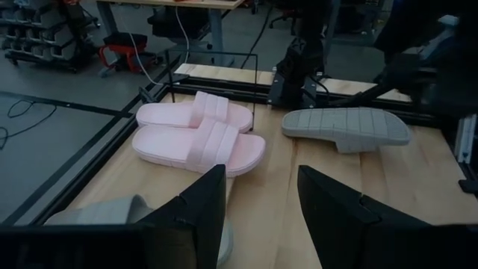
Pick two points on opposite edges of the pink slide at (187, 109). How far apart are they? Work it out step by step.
Actual size ≈ 25.0 cm
Endpoints: (141, 106), (252, 114)
Size in the image = √((252 - 141)² + (114 - 106)²) = 111 px
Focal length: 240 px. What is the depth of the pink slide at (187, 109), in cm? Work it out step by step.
Depth = focal length · actual size / size in the image = 240 · 25.0 / 111 = 54.1 cm
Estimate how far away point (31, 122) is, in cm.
205.1
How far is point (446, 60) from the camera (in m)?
0.313
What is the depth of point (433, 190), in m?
0.451
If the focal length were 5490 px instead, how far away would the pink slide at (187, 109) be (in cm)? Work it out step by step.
Depth = focal length · actual size / size in the image = 5490 · 25.0 / 111 = 1236.5 cm
